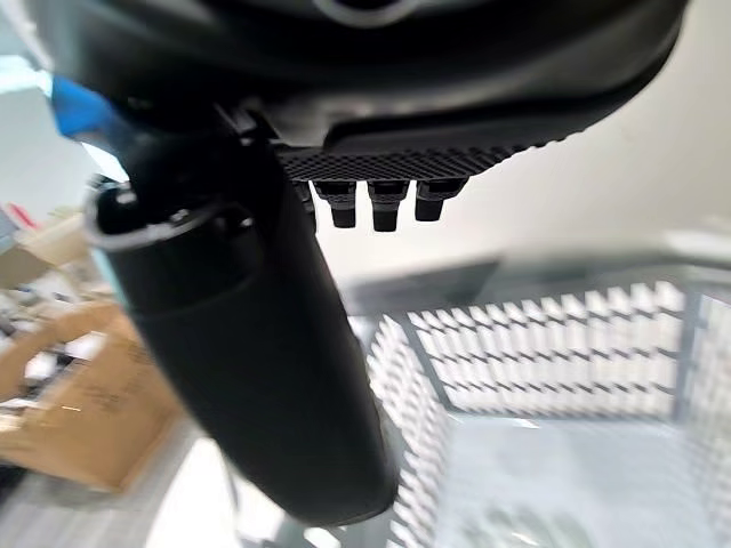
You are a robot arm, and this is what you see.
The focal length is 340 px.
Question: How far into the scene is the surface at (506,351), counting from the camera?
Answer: The camera is 33.2 cm from the surface at (506,351).

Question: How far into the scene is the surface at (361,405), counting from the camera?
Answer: The camera is 7.7 cm from the surface at (361,405).

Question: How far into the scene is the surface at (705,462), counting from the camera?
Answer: The camera is 27.3 cm from the surface at (705,462).

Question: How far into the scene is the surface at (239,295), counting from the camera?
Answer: The camera is 5.6 cm from the surface at (239,295).

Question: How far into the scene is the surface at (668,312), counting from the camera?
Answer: The camera is 26.0 cm from the surface at (668,312).

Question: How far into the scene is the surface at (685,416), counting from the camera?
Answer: The camera is 29.3 cm from the surface at (685,416).

